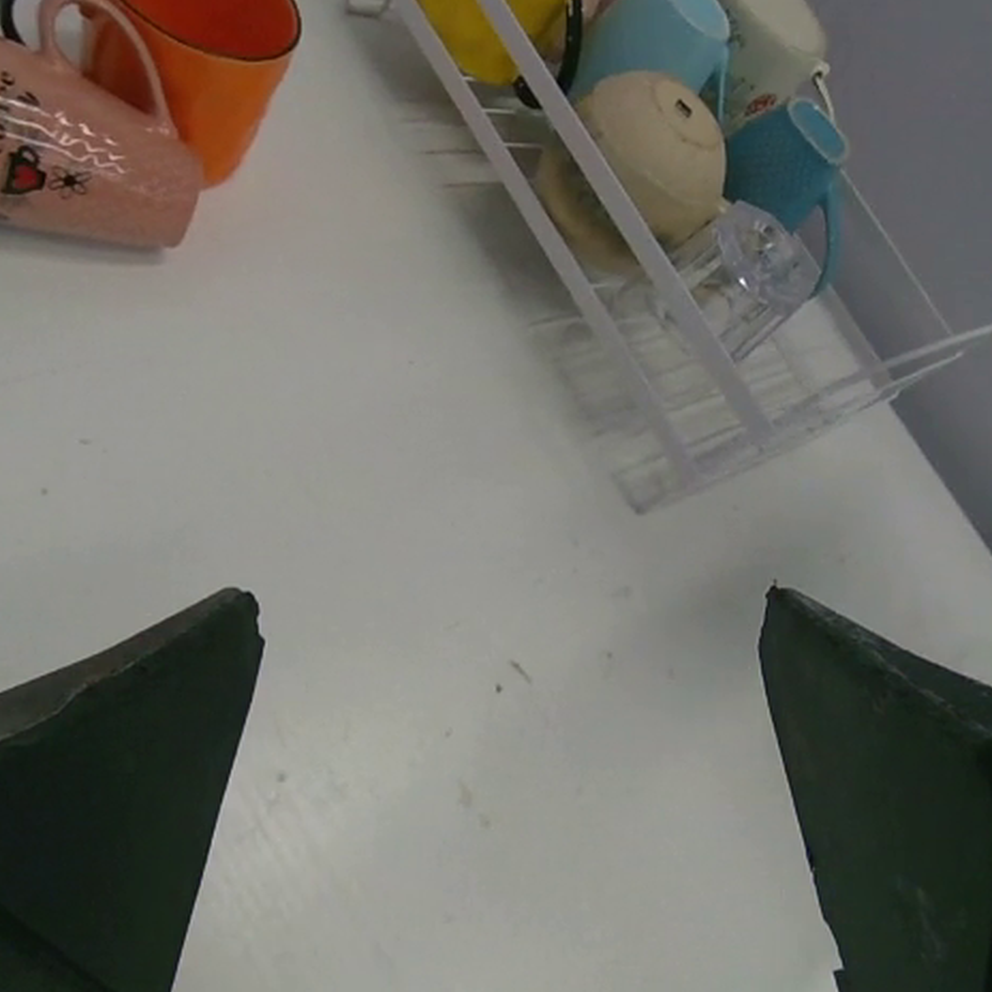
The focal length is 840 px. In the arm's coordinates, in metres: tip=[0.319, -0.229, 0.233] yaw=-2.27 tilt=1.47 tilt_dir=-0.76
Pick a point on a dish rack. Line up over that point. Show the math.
Dish rack: at (661, 422)
Where the gripper would land: (199, 822)
Offset right in the picture ≈ 0.188 m
Offset up in the picture ≈ 0.224 m
Picture right, in the arm's axes = (cos(yaw), sin(yaw)) = (cos(-2.27), sin(-2.27)) = (-0.644, -0.765)
Picture up, in the arm's axes = (-sin(yaw), cos(yaw)) = (0.765, -0.644)
Move = offset right × picture right + offset up × picture up = 0.188 × (-0.644, -0.765) + 0.224 × (0.765, -0.644) = (0.050, -0.288) m
Target = tip + move = (0.319, -0.229) + (0.050, -0.288) = (0.369, -0.517) m
Distance to move = √(0.050² + (-0.288)²) = 0.292 m
Lined up before moving (within 0.02 m)? 0.292 ≥ 0.02, so no
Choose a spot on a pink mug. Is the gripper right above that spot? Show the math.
Pink mug: at (63, 159)
Where the gripper would land: (199, 822)
Offset right in the picture ≈ -0.118 m
Offset up in the picture ≈ 0.224 m
Picture right, in the arm's axes = (cos(yaw), sin(yaw)) = (cos(-2.27), sin(-2.27)) = (-0.644, -0.765)
Picture up, in the arm's axes = (-sin(yaw), cos(yaw)) = (0.765, -0.644)
Move = offset right × picture right + offset up × picture up = -0.118 × (-0.644, -0.765) + 0.224 × (0.765, -0.644) = (0.247, -0.054) m
Target = tip + move = (0.319, -0.229) + (0.247, -0.054) = (0.566, -0.283) m
Distance to move = √(0.247² + (-0.054)²) = 0.253 m
Lined up (within 0.02 m)? 0.253 ≥ 0.02, so no
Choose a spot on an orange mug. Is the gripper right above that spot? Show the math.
Orange mug: at (199, 52)
Where the gripper would land: (199, 822)
Offset right in the picture ≈ -0.086 m
Offset up in the picture ≈ 0.282 m
Picture right, in the arm's axes = (cos(yaw), sin(yaw)) = (cos(-2.27), sin(-2.27)) = (-0.644, -0.765)
Picture up, in the arm's axes = (-sin(yaw), cos(yaw)) = (0.765, -0.644)
Move = offset right × picture right + offset up × picture up = -0.086 × (-0.644, -0.765) + 0.282 × (0.765, -0.644) = (0.271, -0.116) m
Target = tip + move = (0.319, -0.229) + (0.271, -0.116) = (0.590, -0.345) m
Distance to move = √(0.271² + (-0.116)²) = 0.295 m
Lined up (within 0.02 m)? 0.295 ≥ 0.02, so no
